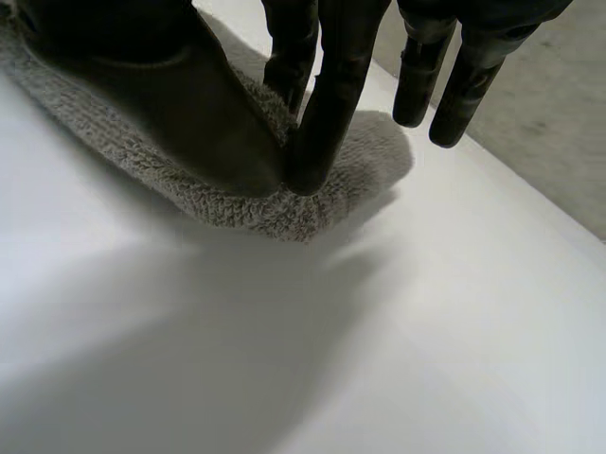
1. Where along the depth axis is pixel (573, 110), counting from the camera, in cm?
55.7cm.
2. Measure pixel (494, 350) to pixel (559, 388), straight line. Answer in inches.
2.3in.
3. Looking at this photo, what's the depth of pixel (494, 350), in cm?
24.5cm.
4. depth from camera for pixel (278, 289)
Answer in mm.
199mm.
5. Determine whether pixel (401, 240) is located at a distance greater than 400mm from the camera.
No.
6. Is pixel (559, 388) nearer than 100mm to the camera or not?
No.
